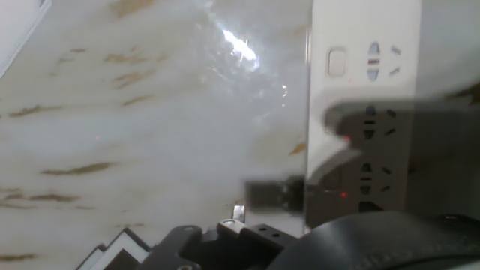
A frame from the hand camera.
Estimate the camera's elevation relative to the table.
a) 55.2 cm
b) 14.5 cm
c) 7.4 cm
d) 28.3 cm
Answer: d) 28.3 cm
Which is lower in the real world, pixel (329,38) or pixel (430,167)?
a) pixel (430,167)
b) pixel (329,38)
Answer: a) pixel (430,167)
